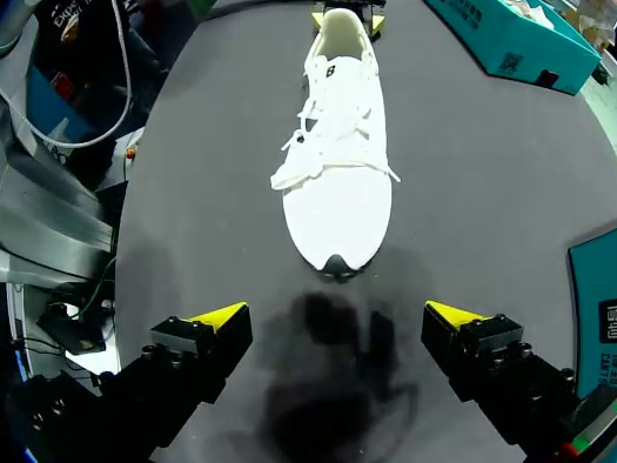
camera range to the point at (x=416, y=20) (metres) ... 0.351
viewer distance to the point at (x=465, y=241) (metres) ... 0.226
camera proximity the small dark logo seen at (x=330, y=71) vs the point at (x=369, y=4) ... small dark logo seen at (x=330, y=71)
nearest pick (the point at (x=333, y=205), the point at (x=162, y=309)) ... point at (x=333, y=205)
